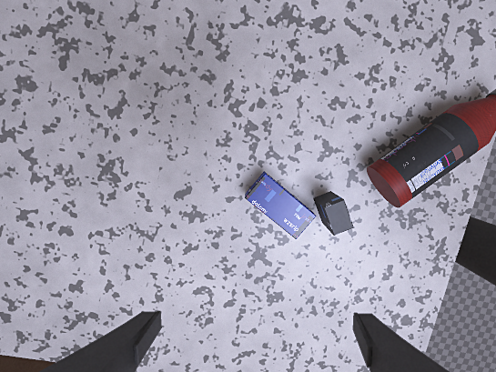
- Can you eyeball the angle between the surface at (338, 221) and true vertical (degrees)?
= 90
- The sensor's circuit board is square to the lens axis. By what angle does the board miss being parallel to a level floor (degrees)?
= 8
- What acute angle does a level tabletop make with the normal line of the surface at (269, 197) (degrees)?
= 90
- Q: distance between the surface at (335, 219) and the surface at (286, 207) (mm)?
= 55
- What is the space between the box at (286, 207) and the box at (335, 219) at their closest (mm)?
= 6
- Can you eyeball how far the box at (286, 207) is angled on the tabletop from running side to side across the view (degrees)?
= 40
